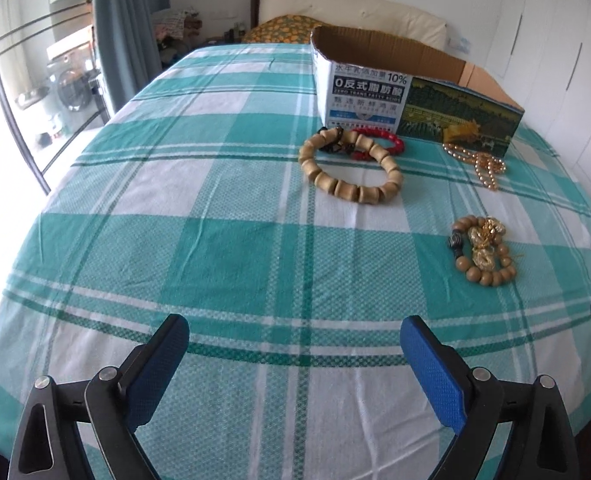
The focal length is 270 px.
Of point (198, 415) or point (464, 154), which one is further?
point (464, 154)

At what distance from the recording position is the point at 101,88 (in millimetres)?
1180

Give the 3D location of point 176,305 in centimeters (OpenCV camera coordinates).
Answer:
(-7.2, 3.9, 14.7)

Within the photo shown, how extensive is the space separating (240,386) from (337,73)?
27.2 cm

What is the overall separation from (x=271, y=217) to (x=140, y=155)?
17.1 centimetres

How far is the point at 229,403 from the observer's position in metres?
0.116

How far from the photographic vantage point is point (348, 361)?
133mm

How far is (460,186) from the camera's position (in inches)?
9.29

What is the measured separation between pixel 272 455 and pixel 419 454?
79 mm

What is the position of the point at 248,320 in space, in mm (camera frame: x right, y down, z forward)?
(-26, 46, 145)

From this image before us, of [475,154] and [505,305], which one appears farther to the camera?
[475,154]

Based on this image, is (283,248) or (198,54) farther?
(198,54)

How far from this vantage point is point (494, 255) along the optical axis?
17.7 centimetres

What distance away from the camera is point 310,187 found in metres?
0.217

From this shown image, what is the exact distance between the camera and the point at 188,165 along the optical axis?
230 mm

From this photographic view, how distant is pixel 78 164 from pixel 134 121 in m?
0.100

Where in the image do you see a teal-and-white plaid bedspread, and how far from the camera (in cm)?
(226, 224), 18.7 cm

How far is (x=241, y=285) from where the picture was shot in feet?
0.522
